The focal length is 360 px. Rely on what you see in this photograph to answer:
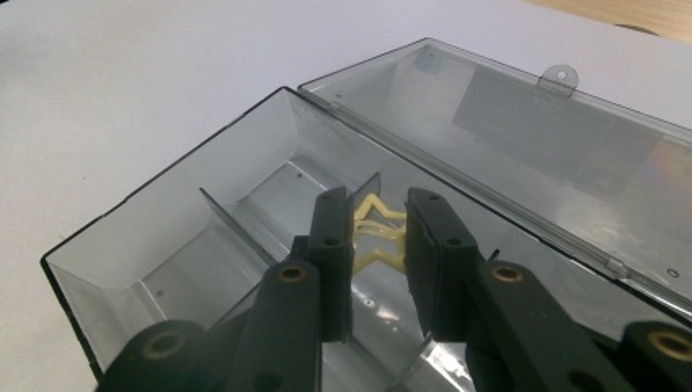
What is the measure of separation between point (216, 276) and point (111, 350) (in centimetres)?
5.2

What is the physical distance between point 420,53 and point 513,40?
63mm

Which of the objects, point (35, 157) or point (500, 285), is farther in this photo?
point (35, 157)

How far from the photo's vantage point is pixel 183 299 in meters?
0.160

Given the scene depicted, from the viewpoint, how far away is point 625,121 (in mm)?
186

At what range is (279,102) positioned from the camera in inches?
6.84

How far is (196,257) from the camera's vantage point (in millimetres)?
172

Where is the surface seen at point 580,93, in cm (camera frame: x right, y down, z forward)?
(13.5, -5.9, 20.3)

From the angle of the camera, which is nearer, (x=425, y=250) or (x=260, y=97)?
(x=425, y=250)

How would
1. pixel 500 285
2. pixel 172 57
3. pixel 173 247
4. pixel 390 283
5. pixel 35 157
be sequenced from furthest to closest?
pixel 172 57 → pixel 35 157 → pixel 173 247 → pixel 390 283 → pixel 500 285

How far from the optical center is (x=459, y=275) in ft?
0.237

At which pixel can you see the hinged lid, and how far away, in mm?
(523, 123), 196 mm

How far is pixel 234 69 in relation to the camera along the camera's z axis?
262 millimetres

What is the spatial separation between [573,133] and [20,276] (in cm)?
29.7

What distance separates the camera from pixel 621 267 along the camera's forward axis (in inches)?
4.08

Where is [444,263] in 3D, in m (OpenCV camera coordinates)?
(0.020, 0.014, 0.072)

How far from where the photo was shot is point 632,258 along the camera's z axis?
0.147m

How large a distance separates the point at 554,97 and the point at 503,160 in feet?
0.192
